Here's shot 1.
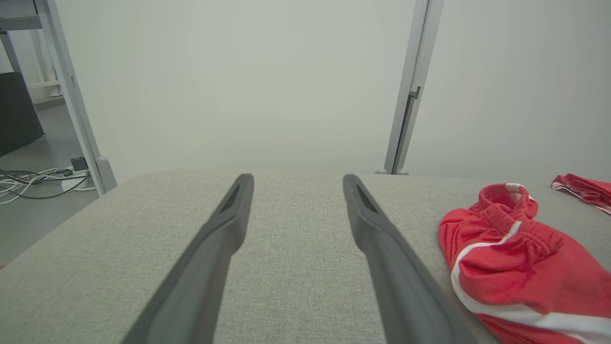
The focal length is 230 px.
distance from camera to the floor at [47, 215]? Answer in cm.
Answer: 88.1
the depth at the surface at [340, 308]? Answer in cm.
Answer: 21.0
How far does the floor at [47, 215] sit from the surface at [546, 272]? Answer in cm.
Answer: 141.7
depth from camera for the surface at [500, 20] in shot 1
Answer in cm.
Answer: 57.5
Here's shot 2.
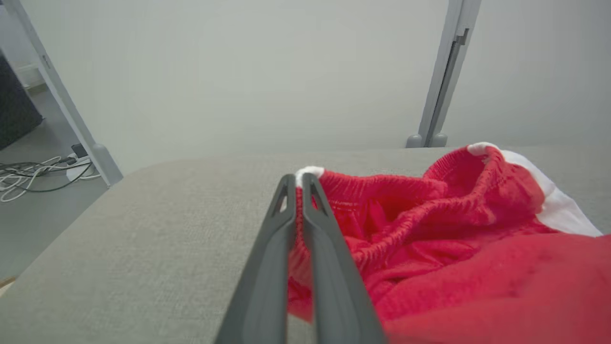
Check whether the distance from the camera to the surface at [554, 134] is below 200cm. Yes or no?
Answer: yes
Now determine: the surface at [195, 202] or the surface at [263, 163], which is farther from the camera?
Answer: surface at [263, 163]
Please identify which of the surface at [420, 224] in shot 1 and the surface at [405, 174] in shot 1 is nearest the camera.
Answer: surface at [420, 224] in shot 1
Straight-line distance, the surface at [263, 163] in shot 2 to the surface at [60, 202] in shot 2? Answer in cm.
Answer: 104.6
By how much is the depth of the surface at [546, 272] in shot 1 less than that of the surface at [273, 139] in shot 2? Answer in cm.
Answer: 52.1
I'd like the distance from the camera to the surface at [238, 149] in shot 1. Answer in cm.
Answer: 76.5
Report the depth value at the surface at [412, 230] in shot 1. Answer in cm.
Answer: 30.4
